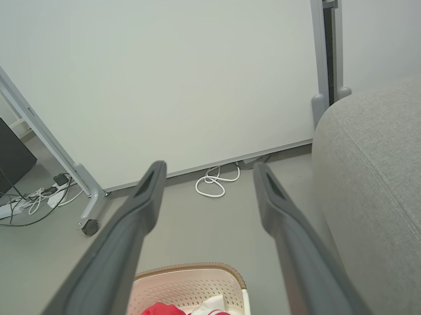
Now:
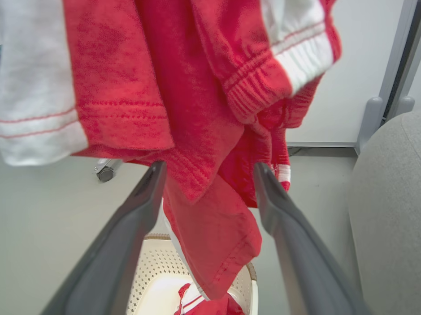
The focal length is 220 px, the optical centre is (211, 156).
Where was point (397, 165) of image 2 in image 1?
[335, 148]
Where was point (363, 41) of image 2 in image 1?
[290, 51]
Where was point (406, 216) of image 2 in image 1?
[350, 190]
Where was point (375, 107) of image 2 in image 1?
[320, 103]
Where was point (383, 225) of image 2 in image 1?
[339, 203]
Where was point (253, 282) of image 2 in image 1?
[244, 291]
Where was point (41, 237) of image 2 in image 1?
[35, 308]
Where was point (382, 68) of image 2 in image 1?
[313, 69]
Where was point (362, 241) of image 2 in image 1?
[332, 224]
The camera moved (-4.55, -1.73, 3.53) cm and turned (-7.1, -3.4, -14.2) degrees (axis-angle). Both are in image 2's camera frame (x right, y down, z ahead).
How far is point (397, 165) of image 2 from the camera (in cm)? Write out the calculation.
Same point in image 1: (335, 148)
Lens distortion: too large to triangulate
Depth by eye ≈ 31.7 cm
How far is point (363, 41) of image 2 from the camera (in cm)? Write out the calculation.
Same point in image 1: (290, 51)
Lens distortion: too large to triangulate
Depth by eye ≈ 53.5 cm
